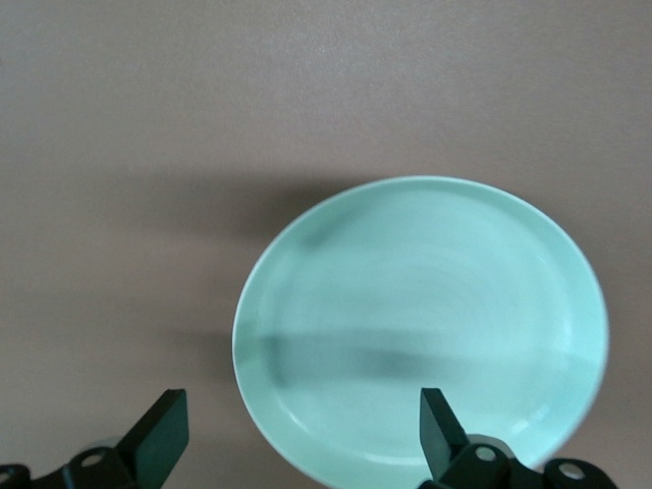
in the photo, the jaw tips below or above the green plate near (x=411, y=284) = below
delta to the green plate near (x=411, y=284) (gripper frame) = right by 5 centimetres / up by 4 centimetres / forward by 5 centimetres
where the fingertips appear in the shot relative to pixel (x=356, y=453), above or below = above
